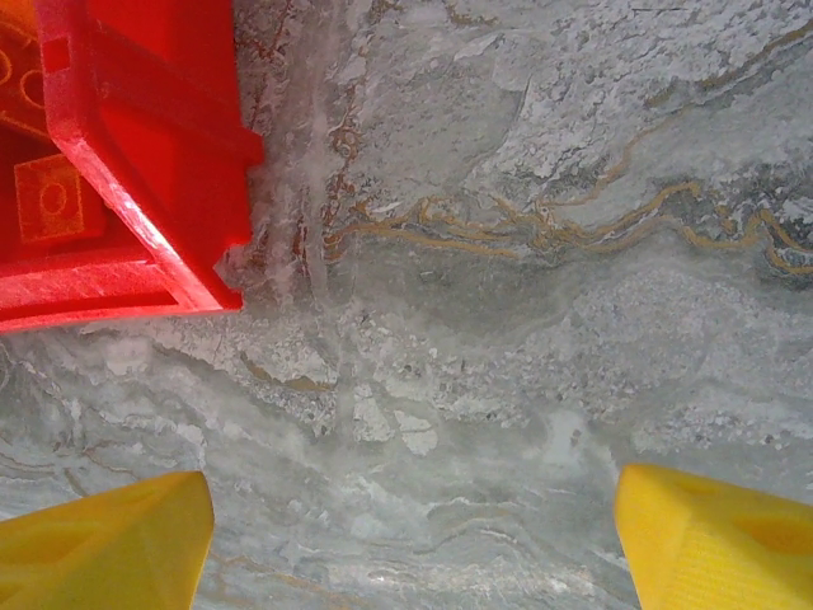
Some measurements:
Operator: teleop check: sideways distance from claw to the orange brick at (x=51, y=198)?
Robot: 139 mm to the left.
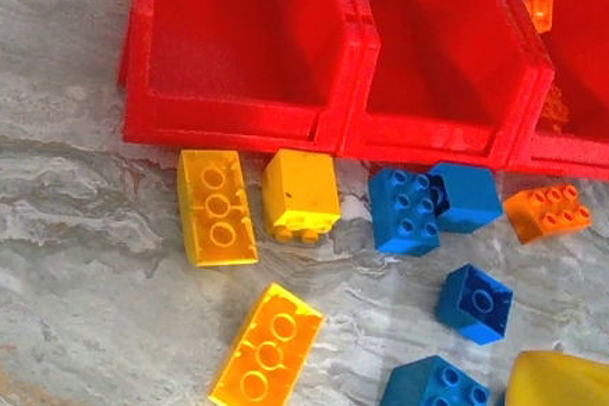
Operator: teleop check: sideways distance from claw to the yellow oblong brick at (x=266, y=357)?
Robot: 17 mm to the right.
